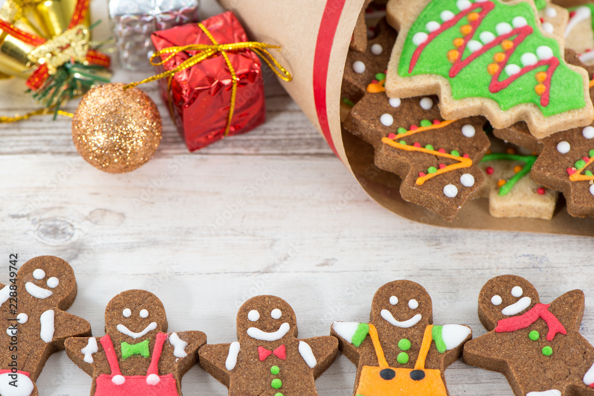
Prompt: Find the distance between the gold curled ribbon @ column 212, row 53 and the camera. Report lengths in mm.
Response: 378

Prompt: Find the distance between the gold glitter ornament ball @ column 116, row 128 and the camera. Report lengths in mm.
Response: 370

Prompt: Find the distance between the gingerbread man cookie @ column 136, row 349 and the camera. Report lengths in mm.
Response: 341

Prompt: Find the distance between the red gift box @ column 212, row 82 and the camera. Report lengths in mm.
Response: 376

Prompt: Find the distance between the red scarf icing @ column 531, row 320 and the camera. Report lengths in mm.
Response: 348

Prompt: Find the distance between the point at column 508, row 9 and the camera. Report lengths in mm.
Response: 379

